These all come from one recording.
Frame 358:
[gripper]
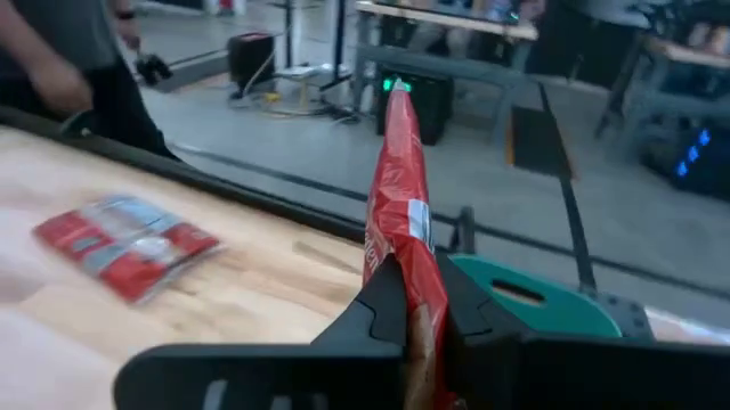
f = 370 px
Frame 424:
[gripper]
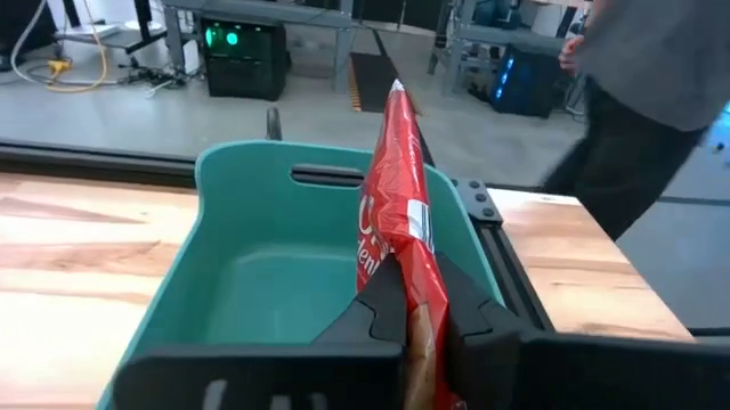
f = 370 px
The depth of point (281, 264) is 25 centimeters.
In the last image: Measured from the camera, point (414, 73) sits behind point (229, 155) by 338 centimeters.
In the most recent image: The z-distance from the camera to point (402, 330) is 6 centimeters.
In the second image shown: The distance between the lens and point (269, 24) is 230 centimeters.
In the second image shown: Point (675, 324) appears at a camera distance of 27 centimeters.
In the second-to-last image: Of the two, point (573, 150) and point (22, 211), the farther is point (573, 150).
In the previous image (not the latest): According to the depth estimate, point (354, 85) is 307 centimeters from the camera.
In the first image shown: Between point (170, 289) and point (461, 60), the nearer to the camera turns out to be point (170, 289).
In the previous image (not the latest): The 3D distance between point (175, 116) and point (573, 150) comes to 307 centimeters.
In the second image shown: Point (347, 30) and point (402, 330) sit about 295 centimeters from each other.
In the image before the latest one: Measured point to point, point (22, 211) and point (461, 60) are 264 centimeters apart.
